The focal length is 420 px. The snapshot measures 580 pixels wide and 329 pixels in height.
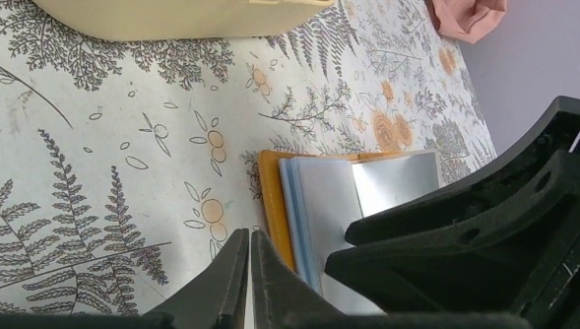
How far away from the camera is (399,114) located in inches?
15.82

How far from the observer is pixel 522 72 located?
0.673 metres

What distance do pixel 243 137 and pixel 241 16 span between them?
5.9 cm

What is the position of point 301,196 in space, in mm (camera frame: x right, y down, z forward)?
(6, 17, 221)

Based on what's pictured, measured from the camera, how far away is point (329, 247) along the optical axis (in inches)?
8.98

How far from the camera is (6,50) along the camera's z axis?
0.455 ft

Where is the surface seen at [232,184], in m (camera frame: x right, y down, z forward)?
(-0.028, 0.010, 0.204)

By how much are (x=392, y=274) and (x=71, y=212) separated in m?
0.137

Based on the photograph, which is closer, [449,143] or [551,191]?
[551,191]

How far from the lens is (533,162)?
182 millimetres

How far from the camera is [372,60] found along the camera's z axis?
391 millimetres

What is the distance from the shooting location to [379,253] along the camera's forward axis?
0.193m

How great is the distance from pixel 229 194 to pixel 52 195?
0.083 meters

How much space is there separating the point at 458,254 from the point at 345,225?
8.6cm

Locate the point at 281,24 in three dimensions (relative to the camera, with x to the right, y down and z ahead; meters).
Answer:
(-0.005, -0.079, 0.242)

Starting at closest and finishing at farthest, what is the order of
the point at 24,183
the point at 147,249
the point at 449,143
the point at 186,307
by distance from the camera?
the point at 186,307 → the point at 24,183 → the point at 147,249 → the point at 449,143

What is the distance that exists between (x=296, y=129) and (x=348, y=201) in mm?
53

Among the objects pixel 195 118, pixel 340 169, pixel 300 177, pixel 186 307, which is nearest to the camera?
pixel 186 307

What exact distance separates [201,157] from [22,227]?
3.31 inches

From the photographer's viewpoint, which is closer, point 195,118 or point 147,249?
point 147,249

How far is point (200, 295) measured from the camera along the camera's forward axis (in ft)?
0.281

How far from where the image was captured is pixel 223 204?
195mm
